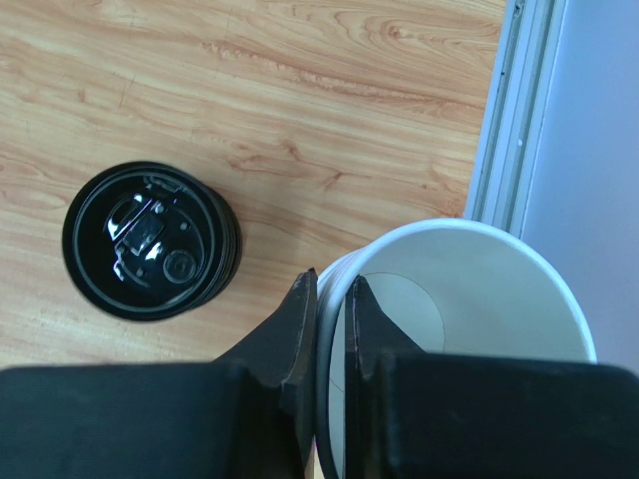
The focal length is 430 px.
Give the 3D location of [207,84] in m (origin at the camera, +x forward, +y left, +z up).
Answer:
(0.326, 0.085, 0.118)

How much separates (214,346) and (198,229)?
105 mm

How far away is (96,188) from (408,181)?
21.2cm

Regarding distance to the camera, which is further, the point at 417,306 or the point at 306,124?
the point at 306,124

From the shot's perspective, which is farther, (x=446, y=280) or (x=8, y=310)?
(x=8, y=310)

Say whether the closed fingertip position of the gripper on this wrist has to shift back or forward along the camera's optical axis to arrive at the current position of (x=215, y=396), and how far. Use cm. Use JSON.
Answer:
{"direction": "back", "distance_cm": 11.1}

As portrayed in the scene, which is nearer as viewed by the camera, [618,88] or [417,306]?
[417,306]

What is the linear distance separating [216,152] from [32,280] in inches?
6.36

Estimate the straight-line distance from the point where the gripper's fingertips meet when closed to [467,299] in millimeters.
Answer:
64

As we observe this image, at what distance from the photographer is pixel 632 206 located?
9.87 inches

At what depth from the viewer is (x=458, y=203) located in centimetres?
33.1

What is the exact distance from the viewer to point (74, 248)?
0.794 feet

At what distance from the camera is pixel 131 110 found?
1.058ft

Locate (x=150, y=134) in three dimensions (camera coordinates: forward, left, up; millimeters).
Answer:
(322, 126, 79)

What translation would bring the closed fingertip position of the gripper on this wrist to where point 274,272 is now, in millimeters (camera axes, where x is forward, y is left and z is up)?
(171, 36, -8)

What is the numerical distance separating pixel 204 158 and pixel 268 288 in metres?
0.109

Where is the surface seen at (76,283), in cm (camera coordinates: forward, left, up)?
(24.2, 13.6, -2.4)

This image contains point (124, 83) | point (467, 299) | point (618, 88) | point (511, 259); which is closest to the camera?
point (511, 259)

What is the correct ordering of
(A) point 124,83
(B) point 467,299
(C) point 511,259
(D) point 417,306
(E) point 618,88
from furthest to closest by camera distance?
(A) point 124,83 → (E) point 618,88 → (D) point 417,306 → (B) point 467,299 → (C) point 511,259

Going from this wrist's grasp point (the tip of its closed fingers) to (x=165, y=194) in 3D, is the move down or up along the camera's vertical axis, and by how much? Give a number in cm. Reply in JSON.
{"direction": "up", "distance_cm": 4.3}

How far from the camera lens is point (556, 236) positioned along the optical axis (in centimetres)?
31.7

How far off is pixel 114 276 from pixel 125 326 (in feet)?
0.261

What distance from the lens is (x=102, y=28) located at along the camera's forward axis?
12.78 inches

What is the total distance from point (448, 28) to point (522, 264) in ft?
0.870

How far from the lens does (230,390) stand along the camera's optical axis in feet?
0.133

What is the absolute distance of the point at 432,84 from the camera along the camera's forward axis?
33.4 cm

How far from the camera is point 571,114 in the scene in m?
0.340
